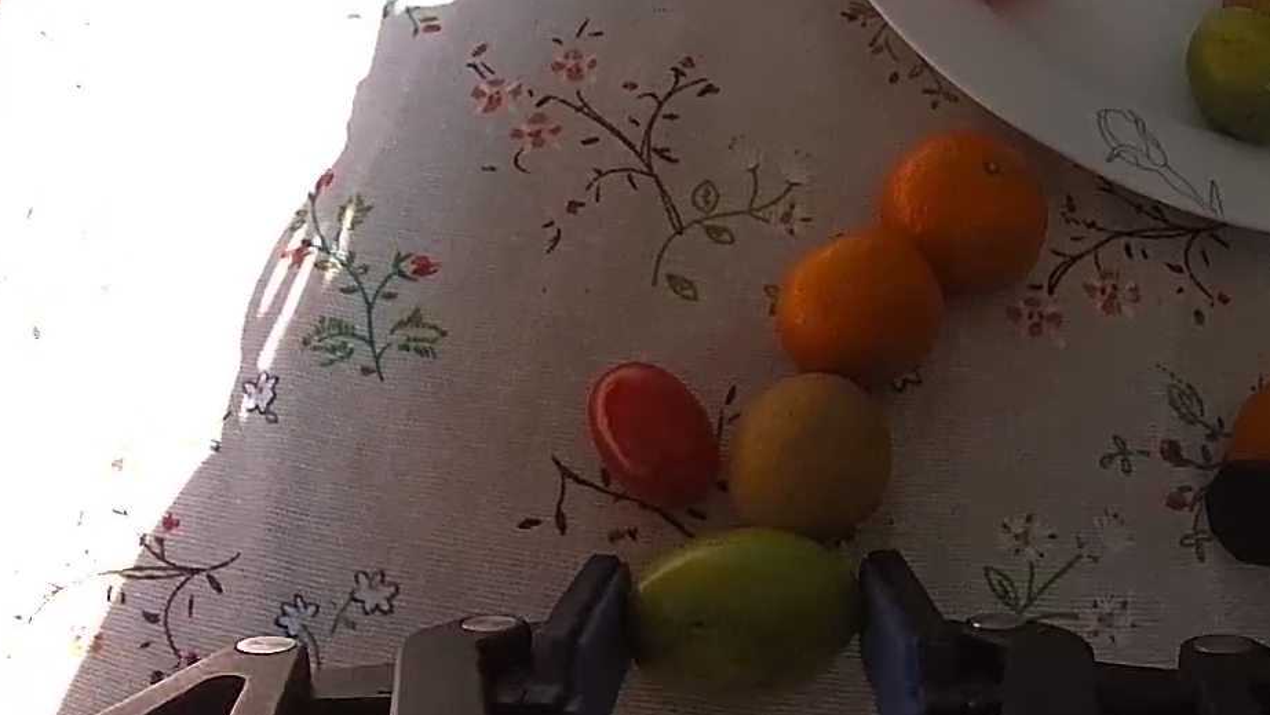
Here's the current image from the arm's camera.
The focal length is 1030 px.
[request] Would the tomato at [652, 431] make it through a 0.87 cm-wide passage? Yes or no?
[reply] No
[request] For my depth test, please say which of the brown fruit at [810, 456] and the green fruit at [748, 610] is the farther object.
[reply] The brown fruit sits farther back.
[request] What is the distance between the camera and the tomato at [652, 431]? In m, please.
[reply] The camera is 0.170 m from the tomato at [652, 431].
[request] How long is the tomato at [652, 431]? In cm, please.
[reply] 2.7 cm.
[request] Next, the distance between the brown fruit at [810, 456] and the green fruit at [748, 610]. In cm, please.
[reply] 3.4 cm or so.
